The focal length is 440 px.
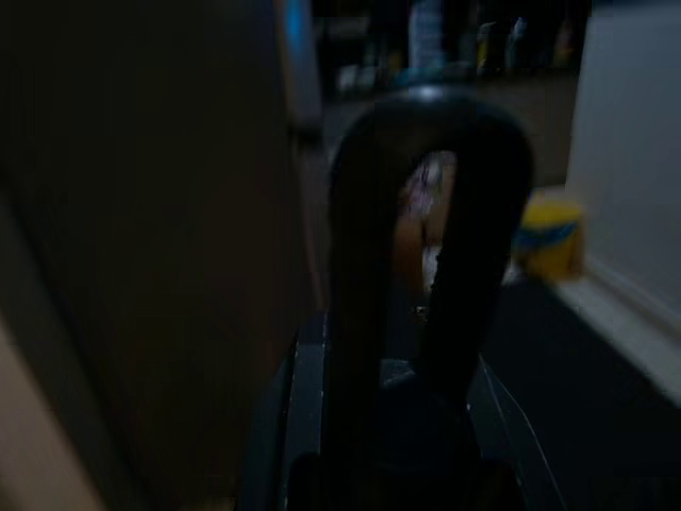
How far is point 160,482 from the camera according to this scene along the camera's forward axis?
31.11 inches

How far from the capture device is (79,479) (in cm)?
63.0

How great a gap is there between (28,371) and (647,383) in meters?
1.254

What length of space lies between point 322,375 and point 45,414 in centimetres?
67.6

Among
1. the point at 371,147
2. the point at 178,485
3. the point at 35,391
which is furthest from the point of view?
the point at 178,485

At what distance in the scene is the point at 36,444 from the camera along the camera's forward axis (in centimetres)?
59.2

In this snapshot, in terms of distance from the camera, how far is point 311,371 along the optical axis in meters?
0.077

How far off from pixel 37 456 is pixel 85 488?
0.088 meters

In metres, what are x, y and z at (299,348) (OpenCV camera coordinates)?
(-0.009, 0.018, 0.082)

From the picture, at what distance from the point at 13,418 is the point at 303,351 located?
0.684m

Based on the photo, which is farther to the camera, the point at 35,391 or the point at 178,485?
the point at 178,485

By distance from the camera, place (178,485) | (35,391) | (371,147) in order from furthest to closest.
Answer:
1. (178,485)
2. (35,391)
3. (371,147)

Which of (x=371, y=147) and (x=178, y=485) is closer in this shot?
(x=371, y=147)

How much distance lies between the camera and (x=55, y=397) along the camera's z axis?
59.7cm

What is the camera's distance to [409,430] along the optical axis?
0.071 meters

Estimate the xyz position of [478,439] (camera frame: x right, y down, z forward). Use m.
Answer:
(0.021, 0.030, 0.069)

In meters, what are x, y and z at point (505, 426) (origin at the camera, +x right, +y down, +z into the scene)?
(0.026, 0.029, 0.071)

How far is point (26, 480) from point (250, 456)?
2.499 feet

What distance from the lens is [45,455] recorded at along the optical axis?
601mm

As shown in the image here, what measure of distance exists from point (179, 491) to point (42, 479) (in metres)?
0.255

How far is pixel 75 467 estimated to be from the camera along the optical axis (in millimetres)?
622

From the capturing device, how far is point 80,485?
0.635 metres
